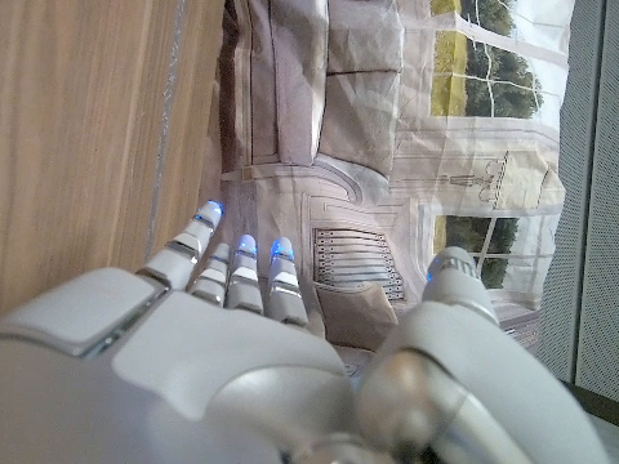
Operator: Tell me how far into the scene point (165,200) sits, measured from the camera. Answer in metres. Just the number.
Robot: 0.352
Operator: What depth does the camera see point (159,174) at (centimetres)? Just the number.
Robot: 31.8
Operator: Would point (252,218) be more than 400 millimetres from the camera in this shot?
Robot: Yes.
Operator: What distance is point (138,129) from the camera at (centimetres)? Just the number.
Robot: 24.8
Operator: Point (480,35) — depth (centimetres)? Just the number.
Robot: 65.2
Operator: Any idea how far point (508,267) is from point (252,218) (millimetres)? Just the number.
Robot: 596
